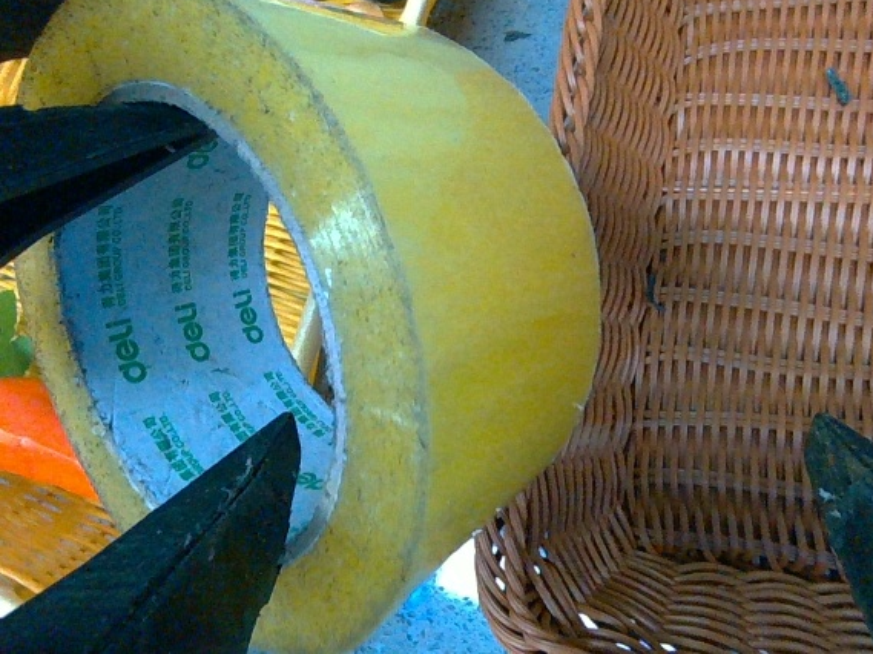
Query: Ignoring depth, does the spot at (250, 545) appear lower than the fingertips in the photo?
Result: yes
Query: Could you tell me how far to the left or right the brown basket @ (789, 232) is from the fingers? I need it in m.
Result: right 0.101 meters
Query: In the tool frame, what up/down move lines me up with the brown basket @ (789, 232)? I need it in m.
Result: down 0.023 meters
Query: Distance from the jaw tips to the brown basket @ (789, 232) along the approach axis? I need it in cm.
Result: 12.9 centimeters
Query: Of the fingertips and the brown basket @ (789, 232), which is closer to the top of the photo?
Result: the brown basket @ (789, 232)
